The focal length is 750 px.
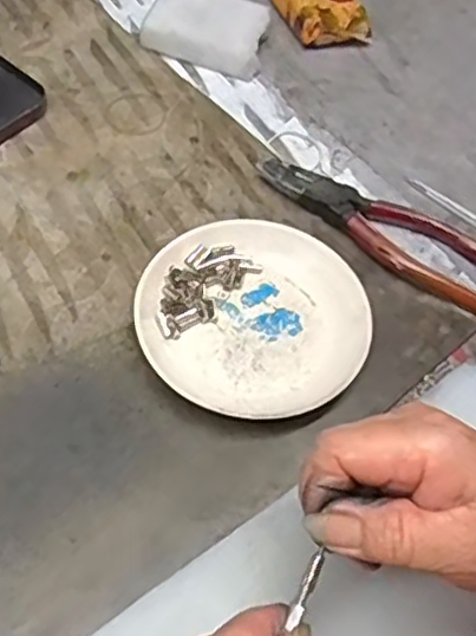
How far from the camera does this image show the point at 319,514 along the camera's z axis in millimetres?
274

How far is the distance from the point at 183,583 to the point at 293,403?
0.100 metres

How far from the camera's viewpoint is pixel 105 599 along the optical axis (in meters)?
0.320

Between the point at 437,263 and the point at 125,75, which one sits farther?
the point at 125,75

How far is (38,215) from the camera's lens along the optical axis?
0.431m

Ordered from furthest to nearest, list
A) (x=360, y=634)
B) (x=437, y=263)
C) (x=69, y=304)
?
(x=437, y=263), (x=69, y=304), (x=360, y=634)

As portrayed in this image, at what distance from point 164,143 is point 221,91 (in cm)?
6.5

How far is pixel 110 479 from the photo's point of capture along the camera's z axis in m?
0.353

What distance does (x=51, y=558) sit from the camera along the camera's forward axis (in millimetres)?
329

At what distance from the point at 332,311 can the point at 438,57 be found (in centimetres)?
25.7

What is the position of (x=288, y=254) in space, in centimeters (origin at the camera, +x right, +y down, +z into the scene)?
(2.8, -3.5, 42.1)

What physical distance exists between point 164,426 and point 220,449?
0.097ft

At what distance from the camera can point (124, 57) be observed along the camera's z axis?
513mm

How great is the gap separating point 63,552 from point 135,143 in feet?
0.838

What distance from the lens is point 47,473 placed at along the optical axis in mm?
350

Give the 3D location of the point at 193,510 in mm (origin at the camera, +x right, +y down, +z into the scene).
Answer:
(-21, 88, 349)

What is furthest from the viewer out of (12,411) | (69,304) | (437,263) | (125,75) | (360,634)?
(125,75)

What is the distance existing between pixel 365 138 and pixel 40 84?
0.217 meters

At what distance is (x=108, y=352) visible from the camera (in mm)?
388

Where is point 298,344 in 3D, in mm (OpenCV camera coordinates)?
(31, 14, 398)

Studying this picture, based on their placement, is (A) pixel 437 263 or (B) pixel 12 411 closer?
(B) pixel 12 411

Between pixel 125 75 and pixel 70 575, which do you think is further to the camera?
pixel 125 75

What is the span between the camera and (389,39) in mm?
557
